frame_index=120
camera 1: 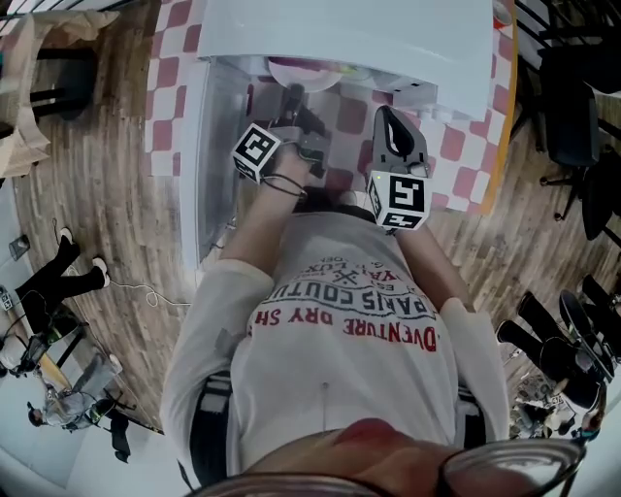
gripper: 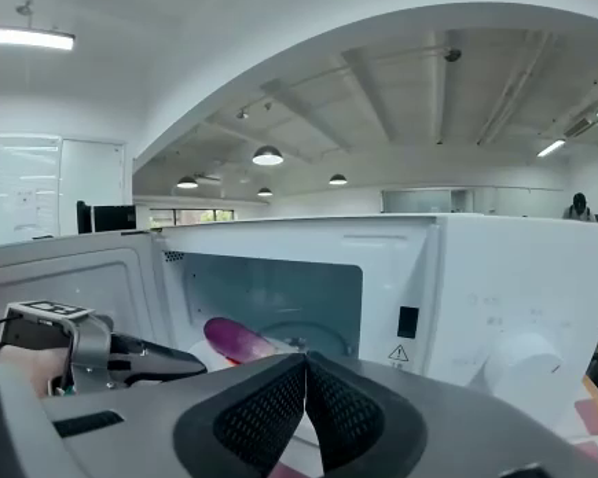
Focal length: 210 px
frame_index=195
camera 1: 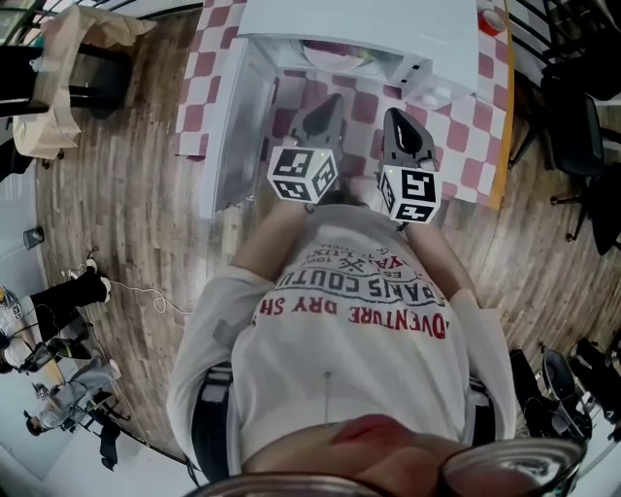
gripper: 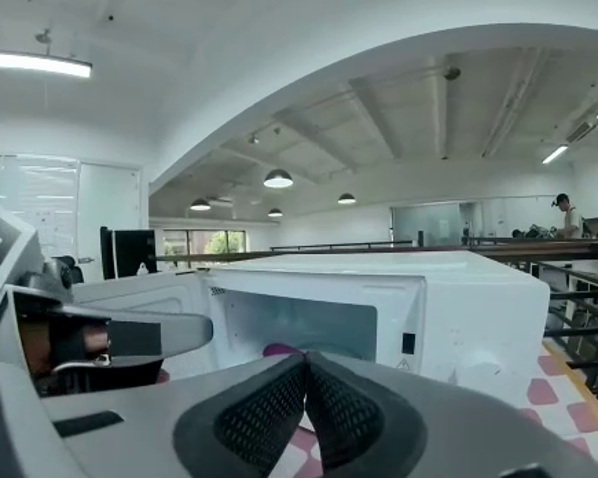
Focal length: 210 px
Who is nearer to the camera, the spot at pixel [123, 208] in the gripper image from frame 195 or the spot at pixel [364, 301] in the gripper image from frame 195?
The spot at pixel [364, 301] in the gripper image from frame 195 is closer.

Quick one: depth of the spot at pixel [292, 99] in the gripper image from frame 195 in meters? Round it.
Roughly 1.42 m.

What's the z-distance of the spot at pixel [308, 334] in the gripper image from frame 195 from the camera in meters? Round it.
It's about 0.50 m away.

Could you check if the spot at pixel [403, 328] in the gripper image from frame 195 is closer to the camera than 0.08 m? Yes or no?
No.

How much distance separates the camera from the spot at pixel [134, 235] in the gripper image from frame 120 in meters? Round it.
The spot at pixel [134, 235] in the gripper image from frame 120 sits about 0.24 m away.

